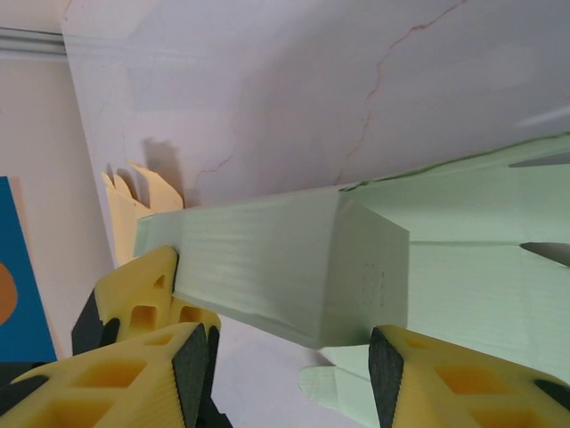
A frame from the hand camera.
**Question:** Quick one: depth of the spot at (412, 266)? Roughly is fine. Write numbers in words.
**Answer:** Two hundred eight millimetres

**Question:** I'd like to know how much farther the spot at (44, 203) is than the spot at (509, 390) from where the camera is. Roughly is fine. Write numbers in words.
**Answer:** Six hundred four millimetres

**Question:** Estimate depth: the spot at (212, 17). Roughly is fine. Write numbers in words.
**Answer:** Two hundred ninety-eight millimetres

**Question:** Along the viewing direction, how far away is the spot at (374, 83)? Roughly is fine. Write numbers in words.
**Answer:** Two hundred one millimetres

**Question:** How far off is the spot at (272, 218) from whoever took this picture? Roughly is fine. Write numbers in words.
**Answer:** One hundred one millimetres

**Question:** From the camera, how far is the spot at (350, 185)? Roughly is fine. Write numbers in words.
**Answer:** Two hundred twenty-six millimetres

